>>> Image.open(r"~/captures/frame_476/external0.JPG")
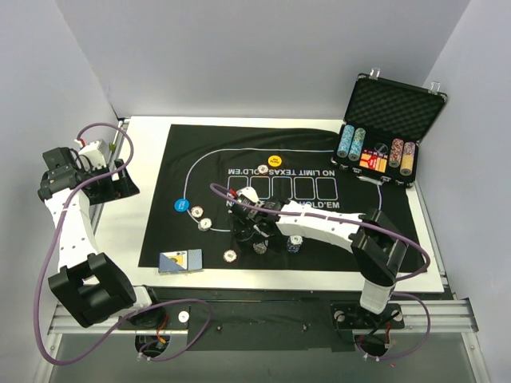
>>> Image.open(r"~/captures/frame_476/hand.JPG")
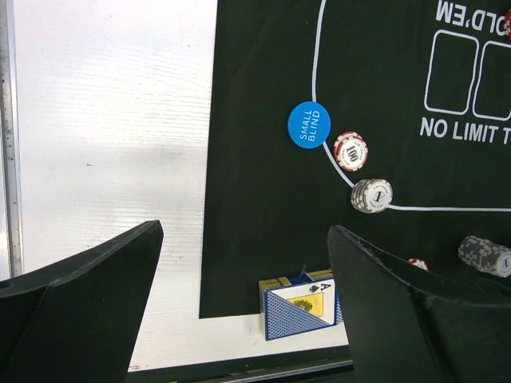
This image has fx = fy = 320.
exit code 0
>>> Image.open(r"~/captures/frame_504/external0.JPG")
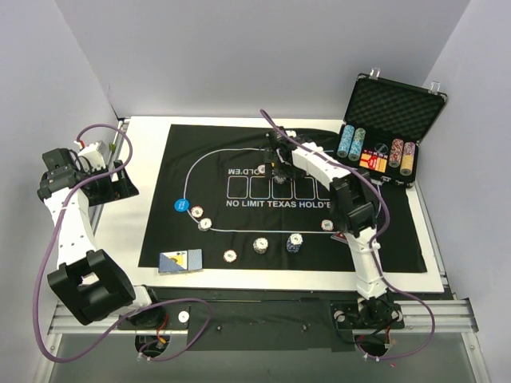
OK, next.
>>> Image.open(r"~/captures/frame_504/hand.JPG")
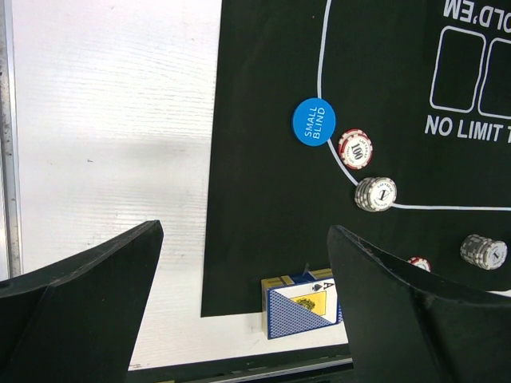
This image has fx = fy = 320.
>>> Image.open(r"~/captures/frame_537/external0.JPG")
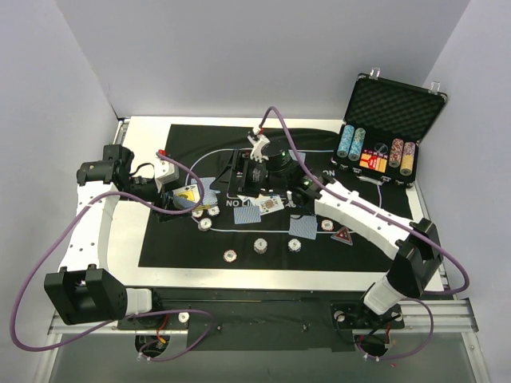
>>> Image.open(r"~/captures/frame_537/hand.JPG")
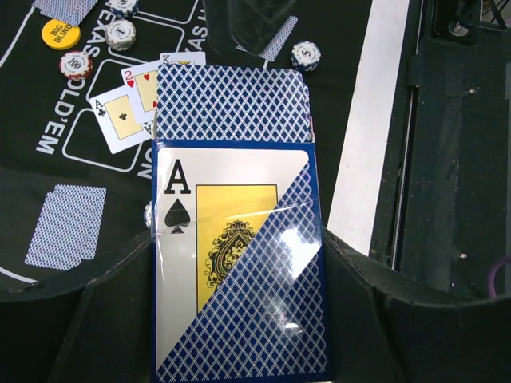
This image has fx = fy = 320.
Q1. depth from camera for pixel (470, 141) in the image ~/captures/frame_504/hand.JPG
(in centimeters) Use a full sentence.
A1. As far as I can tell, pixel (470, 141) in the image ~/captures/frame_504/hand.JPG is 40.7 cm from the camera.

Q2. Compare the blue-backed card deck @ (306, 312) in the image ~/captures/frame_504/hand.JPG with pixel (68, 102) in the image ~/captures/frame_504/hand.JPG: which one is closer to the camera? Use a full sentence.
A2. Checking the blue-backed card deck @ (306, 312) in the image ~/captures/frame_504/hand.JPG against pixel (68, 102) in the image ~/captures/frame_504/hand.JPG, the one with less depth is pixel (68, 102) in the image ~/captures/frame_504/hand.JPG.

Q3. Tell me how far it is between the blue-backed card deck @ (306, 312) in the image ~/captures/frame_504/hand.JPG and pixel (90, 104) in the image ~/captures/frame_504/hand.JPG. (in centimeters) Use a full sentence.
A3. As the crow flies, the blue-backed card deck @ (306, 312) in the image ~/captures/frame_504/hand.JPG to pixel (90, 104) in the image ~/captures/frame_504/hand.JPG is 30.8 cm.

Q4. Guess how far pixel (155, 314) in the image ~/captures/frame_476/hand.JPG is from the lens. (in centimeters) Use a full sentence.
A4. Looking through the camera, pixel (155, 314) in the image ~/captures/frame_476/hand.JPG is about 33.3 cm away.

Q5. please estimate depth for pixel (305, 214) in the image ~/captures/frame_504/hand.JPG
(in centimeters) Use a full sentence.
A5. The estimated depth of pixel (305, 214) in the image ~/captures/frame_504/hand.JPG from the camera is 35.6 cm.

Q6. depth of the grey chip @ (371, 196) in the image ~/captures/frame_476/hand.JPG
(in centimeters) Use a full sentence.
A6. From the lens, the grey chip @ (371, 196) in the image ~/captures/frame_476/hand.JPG is about 36.3 cm away.

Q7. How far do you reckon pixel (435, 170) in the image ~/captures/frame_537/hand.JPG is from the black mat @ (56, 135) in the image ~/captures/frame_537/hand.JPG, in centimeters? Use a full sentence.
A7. From pixel (435, 170) in the image ~/captures/frame_537/hand.JPG to the black mat @ (56, 135) in the image ~/captures/frame_537/hand.JPG it is 49.9 cm.

